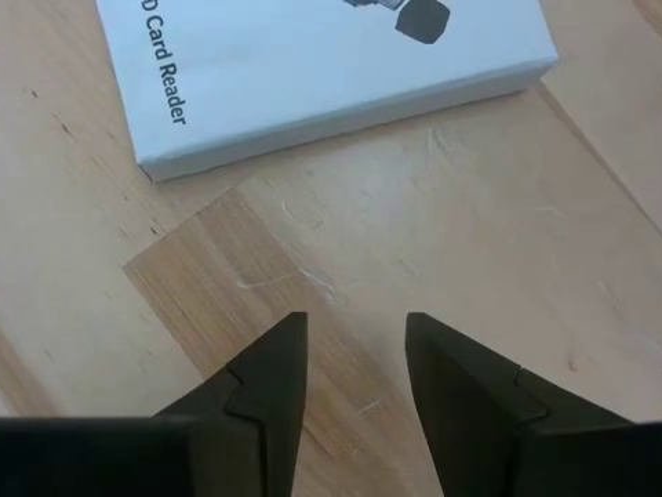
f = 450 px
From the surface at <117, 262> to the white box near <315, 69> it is 7.0 cm.
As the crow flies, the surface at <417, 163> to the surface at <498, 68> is 3.1 cm.
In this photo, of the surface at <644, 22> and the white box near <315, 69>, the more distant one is the surface at <644, 22>.
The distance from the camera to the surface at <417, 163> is 12.7 cm.
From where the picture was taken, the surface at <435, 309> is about 12.3 cm away.
